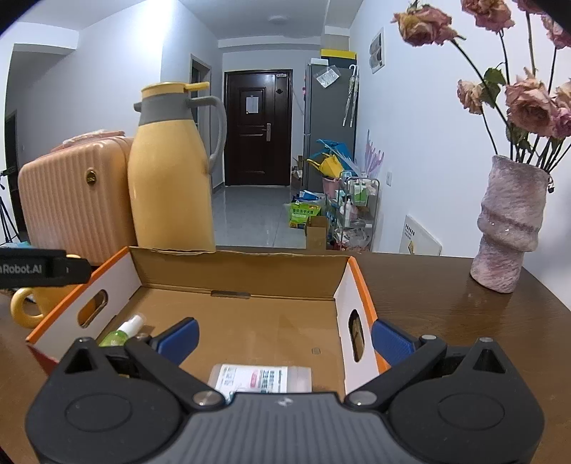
Checking: how far is the printed label seen at (260, 378) from my camera right now? Reply in plain English. Answer: 0.6 ft, roughly.
closest to cam between point (112, 61) and the counter seen at (445, 306)? Reply in plain English. Answer: The closer one is the counter seen at (445, 306).
Tell me the distance between the printed label seen at (260, 378) and the counter seen at (445, 306). Reply in plain English. Answer: I get 1.0 ft.
Given point (449, 89) and point (352, 304), return the one closer to the camera. Reply in plain English. Answer: Point (352, 304), it seems.
Would you say point (359, 165) sits under 5 ft away from the camera? Answer: No
Camera distance of point (371, 105)? Reply in plain English. Answer: Around 6.4 ft.
For this image, determine the depth of point (86, 117). Reply in plain English. Answer: Its depth is about 6.8 ft.
I need the actual distance from point (86, 117) to point (352, 304), not the on-screen one. Reply in plain English. Answer: That's roughly 11.2 ft.
